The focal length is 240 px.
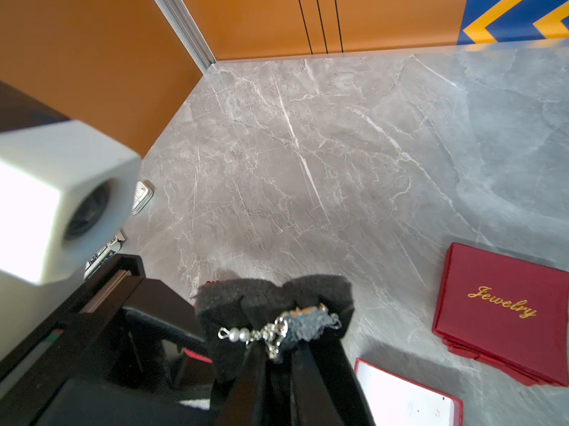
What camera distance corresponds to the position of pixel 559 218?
0.246 m

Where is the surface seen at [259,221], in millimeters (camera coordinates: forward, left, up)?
(370, 39, -12)

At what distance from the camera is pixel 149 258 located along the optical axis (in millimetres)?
418

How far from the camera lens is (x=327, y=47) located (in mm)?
516

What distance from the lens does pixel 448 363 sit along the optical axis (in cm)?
22.8

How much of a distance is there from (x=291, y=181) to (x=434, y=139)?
20.6 cm

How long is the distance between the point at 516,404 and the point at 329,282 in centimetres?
23.9

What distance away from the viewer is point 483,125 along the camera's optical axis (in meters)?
0.313

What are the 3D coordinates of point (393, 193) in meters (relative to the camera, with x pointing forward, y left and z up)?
(0.315, -0.142, 0.024)

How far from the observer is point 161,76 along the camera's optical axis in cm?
60.6

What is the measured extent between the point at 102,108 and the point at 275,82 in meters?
0.390

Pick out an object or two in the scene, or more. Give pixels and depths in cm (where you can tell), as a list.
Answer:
- necklace [297, 322]
- black foam insert [269, 293]: 8.7 cm
- tabletop [313, 147]: 39.6 cm

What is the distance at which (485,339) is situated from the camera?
8.28 inches

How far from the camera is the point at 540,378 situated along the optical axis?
193mm

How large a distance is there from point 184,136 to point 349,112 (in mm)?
374

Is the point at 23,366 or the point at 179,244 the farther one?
the point at 179,244

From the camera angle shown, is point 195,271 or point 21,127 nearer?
point 21,127

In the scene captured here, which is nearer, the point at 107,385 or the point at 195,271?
the point at 107,385
